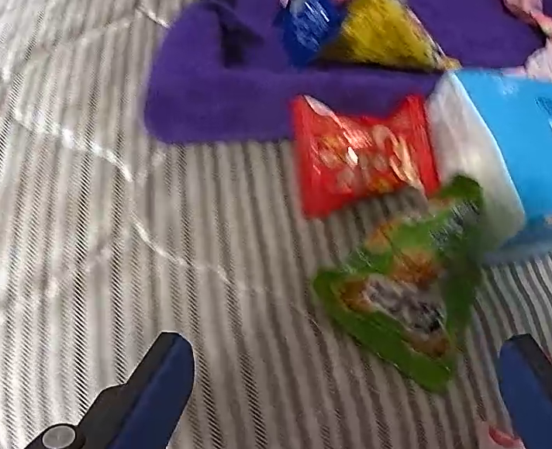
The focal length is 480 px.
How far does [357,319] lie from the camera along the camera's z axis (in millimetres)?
186

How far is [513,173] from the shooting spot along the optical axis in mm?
177

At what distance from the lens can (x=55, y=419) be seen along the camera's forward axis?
0.510 ft

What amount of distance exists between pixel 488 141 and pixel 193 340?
147 millimetres

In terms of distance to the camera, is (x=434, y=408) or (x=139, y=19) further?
(x=139, y=19)

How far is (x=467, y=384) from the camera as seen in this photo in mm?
188

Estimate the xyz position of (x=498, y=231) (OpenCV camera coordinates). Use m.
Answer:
(0.093, 0.003, 0.186)

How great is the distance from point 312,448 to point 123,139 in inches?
6.42

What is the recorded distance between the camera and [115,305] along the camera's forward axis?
0.601ft

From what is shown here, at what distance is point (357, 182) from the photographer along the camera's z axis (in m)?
0.21

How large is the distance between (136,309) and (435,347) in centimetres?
12.0

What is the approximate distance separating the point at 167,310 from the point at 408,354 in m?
0.10

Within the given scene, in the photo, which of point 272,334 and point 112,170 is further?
point 112,170

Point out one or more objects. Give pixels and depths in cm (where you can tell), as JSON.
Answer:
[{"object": "red packet", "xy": [363, 153], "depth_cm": 21.0}, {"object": "green snack bag", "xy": [409, 281], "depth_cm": 17.2}, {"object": "purple towel", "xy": [215, 95], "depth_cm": 20.9}, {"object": "yellow bag", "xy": [355, 2]}]

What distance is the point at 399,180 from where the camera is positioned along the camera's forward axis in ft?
0.70

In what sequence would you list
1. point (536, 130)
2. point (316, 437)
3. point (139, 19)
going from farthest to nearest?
point (139, 19) > point (536, 130) > point (316, 437)

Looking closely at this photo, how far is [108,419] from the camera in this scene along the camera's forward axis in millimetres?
81

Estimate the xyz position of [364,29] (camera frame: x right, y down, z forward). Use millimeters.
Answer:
(46, -107, 243)
